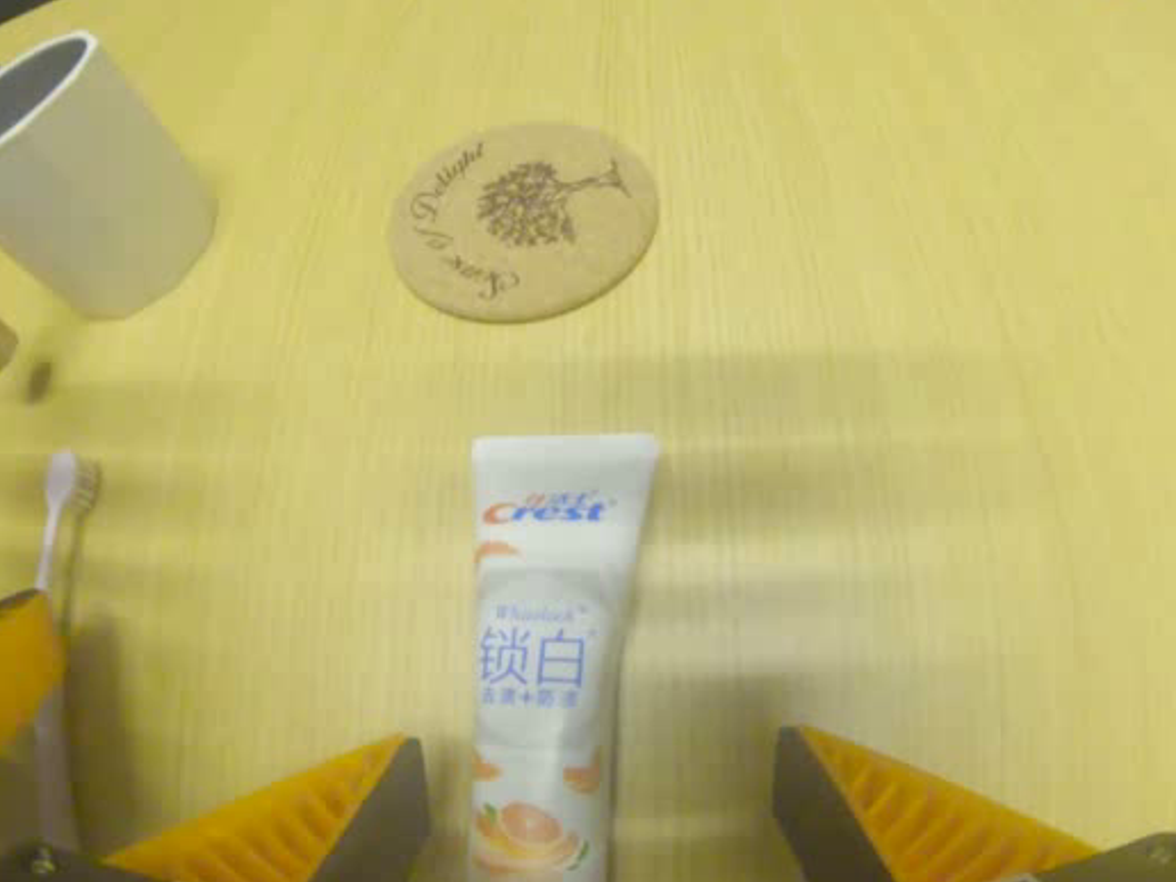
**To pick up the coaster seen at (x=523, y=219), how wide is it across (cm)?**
Close to 8.6 centimetres.

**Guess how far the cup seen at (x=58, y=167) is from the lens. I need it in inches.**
Estimated at 6.1 inches.

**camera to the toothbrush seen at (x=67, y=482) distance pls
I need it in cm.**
About 18.5 centimetres.

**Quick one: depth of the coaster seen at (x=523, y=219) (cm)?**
It's 21.9 centimetres away.

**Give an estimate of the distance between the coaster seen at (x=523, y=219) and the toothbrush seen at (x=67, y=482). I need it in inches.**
Close to 6.9 inches.

